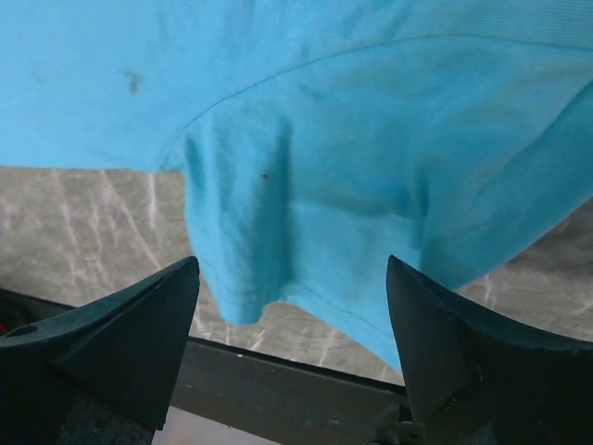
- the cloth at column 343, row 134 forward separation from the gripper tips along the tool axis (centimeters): 3.7
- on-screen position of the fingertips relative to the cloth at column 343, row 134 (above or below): below
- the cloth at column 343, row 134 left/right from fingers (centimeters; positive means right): 2.1
